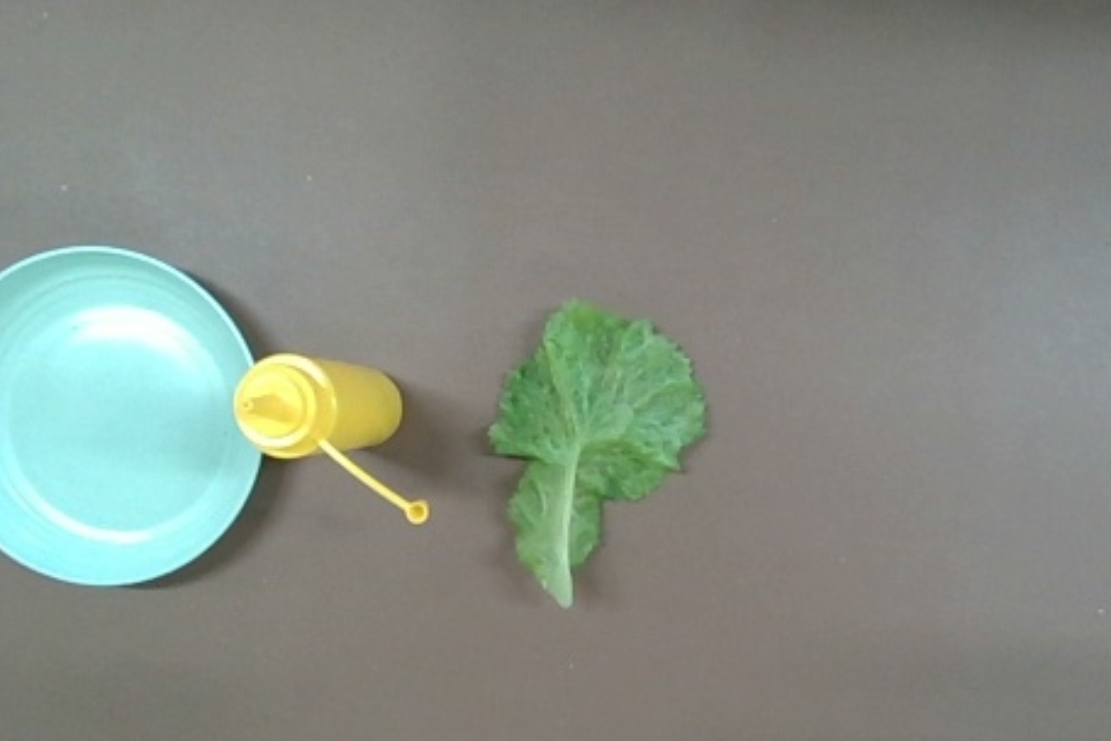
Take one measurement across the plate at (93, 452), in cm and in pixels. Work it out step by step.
Actual span ≈ 20.0 cm
Edges: (77, 247), (109, 584)
Apparent span = √((109 - 77)² + (584 - 247)²) = 339 px
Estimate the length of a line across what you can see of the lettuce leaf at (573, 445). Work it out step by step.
Actual span ≈ 14.1 cm
Edges: (512, 522), (661, 335)
Apparent span = √((661 - 512)² + (522 - 335)²) = 239 px
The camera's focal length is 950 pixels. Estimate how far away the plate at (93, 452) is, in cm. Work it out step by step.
Depth = focal length · actual span / apparent span = 950 · 20.0 / 339 = 56.0 cm
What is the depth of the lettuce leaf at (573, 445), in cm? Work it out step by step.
Depth = focal length · actual span / apparent span = 950 · 14.1 / 239 = 56.0 cm
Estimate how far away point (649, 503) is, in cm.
57.5
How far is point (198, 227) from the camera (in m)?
0.565
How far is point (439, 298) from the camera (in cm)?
56.7
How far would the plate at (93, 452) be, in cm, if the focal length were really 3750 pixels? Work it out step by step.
Depth = focal length · actual span / apparent span = 3750 · 20.0 / 339 = 221.2 cm
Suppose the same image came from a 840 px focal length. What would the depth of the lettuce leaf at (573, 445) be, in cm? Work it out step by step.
Depth = focal length · actual span / apparent span = 840 · 14.1 / 239 = 49.6 cm
